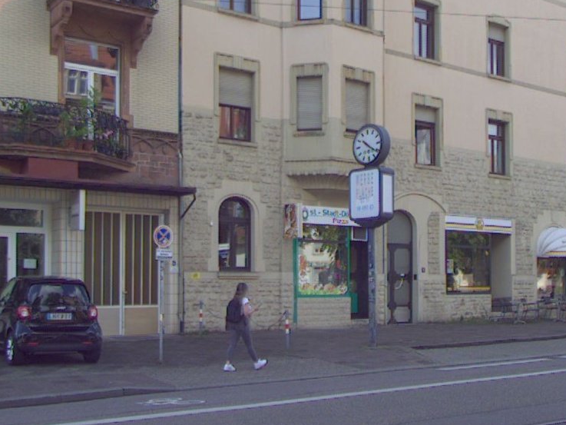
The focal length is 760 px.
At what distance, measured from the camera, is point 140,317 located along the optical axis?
19404 millimetres

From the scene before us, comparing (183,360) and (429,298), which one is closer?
(183,360)

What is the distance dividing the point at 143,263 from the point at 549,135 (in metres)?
18.2

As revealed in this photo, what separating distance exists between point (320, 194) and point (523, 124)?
34.9 ft

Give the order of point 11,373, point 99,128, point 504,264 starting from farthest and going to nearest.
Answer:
point 504,264 → point 99,128 → point 11,373

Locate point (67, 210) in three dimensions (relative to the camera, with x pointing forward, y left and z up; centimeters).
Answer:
(1796, 515, 4)

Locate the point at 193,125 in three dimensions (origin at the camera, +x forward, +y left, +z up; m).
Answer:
(20.46, 2.43, 2.23)

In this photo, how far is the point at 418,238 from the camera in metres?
25.4

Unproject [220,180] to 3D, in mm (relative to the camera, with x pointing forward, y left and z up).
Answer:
(20807, 1740, 845)

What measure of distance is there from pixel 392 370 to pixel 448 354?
3371 millimetres

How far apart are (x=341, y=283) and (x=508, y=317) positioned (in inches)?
273

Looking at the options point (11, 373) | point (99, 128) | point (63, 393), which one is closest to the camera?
point (63, 393)

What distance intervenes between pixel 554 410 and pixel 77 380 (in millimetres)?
6764

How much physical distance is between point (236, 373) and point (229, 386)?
1.35 meters

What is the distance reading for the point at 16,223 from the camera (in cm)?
1796

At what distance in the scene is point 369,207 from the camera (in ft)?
59.3

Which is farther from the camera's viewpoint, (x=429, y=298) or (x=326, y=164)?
(x=429, y=298)

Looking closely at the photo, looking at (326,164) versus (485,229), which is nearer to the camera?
(326,164)

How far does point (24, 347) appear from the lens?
12.9 meters

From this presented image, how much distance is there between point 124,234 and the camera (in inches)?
761

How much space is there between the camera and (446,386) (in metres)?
11.1

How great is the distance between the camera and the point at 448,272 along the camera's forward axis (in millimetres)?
27310

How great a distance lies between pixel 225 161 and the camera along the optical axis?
20936 millimetres
